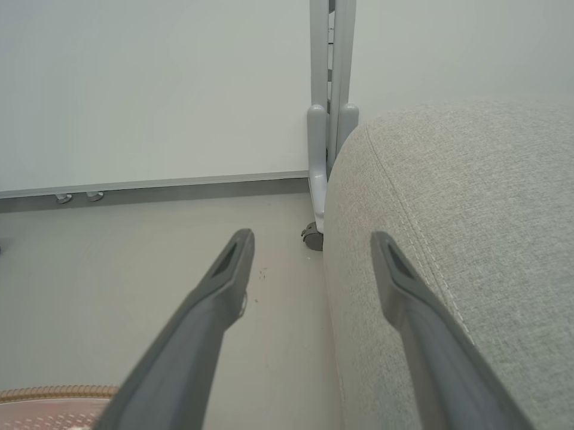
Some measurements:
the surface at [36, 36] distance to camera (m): 0.514
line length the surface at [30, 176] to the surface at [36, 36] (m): 0.337
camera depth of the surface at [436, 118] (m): 0.279
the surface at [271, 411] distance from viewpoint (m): 0.403
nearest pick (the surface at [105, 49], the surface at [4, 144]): surface at [105, 49]
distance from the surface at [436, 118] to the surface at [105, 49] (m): 0.578
